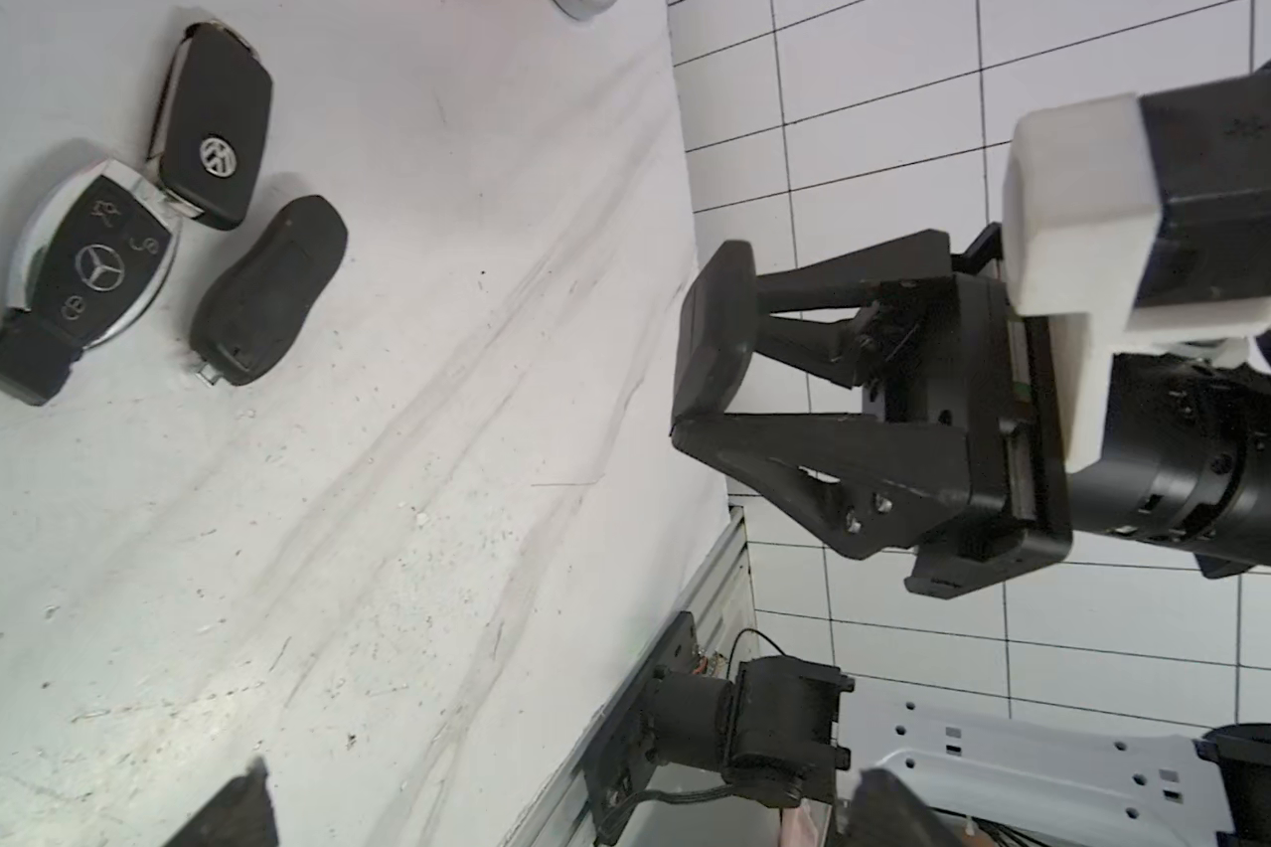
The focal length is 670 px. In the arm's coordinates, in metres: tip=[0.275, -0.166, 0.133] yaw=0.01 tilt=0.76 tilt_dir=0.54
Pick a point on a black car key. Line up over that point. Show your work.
Black car key: at (254, 307)
Where the gripper would land: (208, 514)
Gap right in the picture: about 0.020 m
Gap up in the picture: about 0.073 m
Picture right, in the arm's axes = (cos(yaw), sin(yaw)) = (cos(0.01), sin(0.01)) = (1.000, 0.010)
Picture up, in the arm's axes = (-sin(yaw), cos(yaw)) = (-0.010, 1.000)
Move = gap right * picture right + gap up * picture up = 0.020 * (1.000, 0.010) + 0.073 * (-0.010, 1.000) = (0.019, 0.073) m
Goal = tip + move = (0.275, -0.166) + (0.019, 0.073) = (0.294, -0.093) m
Distance to move = sqrt(0.019^2 + 0.073^2) = 0.075 m
Lined up to begin with (within 0.02 m)? 0.075 >= 0.02, so no
